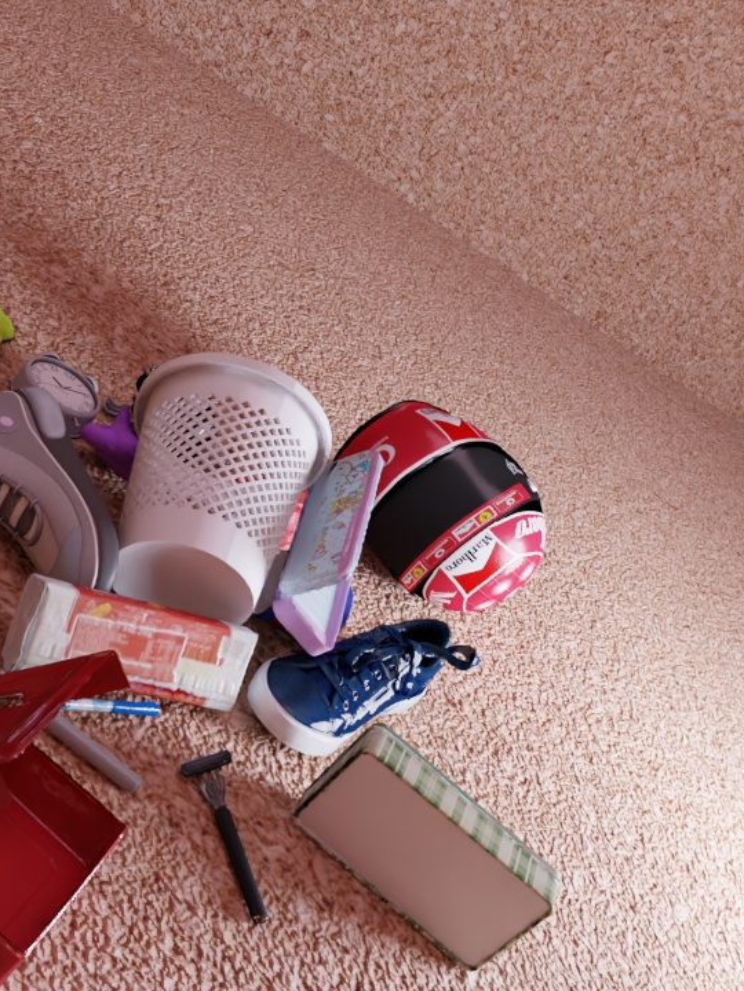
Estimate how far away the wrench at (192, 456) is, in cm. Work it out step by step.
Edge pixels: (134, 456), (256, 481)
Actual span parallel to the image plane ≈ 13.3 cm
Span in the image = sqrt((256 - 134)^2 + (481 - 456)^2) = 125 px
Focal length ≈ 1260 px
Distance = focal length * actual span / span in the image = 1260 * 13.3 / 125 = 134.1 cm
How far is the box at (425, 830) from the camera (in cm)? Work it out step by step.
Edge pixels: (332, 764), (526, 931)
Actual span parallel to the image plane ≈ 21.3 cm
Span in the image = sqrt((526 - 332)^2 + (931 - 764)^2) = 256 px
Distance = focal length * actual span / span in the image = 1260 * 21.3 / 256 = 104.8 cm
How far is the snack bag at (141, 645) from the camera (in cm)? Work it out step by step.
Edge pixels: (12, 619), (244, 678)
Actual span parallel to the image plane ≈ 19.9 cm
Span in the image = sqrt((244 - 12)^2 + (678 - 619)^2) = 239 px
Distance = focal length * actual span / span in the image = 1260 * 19.9 / 239 = 104.9 cm
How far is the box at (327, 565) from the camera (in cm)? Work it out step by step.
Edge pixels: (364, 451), (313, 656)
Actual span parallel to the image plane ≈ 20.2 cm
Span in the image = sqrt((364 - 313)^2 + (656 - 451)^2) = 211 px
Distance = focal length * actual span / span in the image = 1260 * 20.2 / 211 = 120.6 cm
